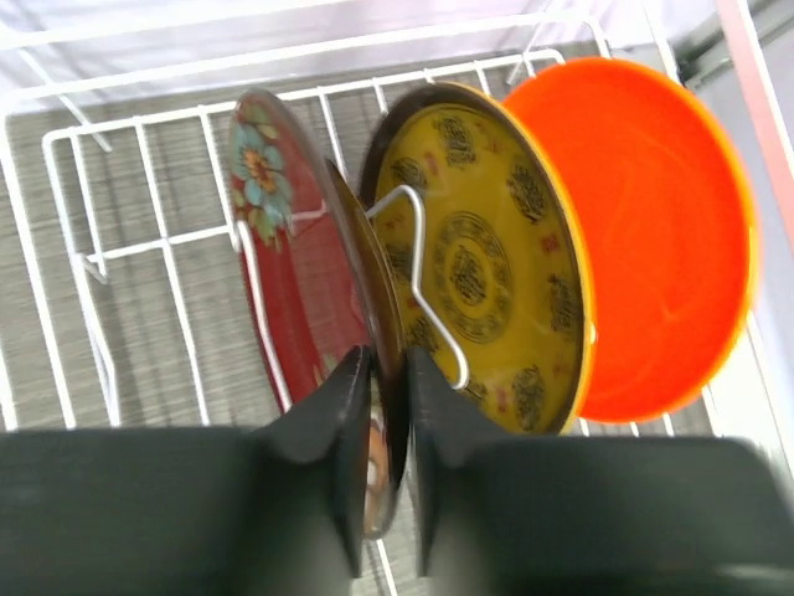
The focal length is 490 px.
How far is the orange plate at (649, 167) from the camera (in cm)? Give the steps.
True size ≈ 12.5 cm
Edges: (606, 60), (690, 400)
Size in pixels = √((690 - 606)² + (400 - 60)²) = 350 px
Distance from the camera = focal length × true size / size in pixels = 490 × 12.5 / 350 = 17.5 cm
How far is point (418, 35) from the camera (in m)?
0.250
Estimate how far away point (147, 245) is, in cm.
25.0
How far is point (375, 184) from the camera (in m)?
0.234
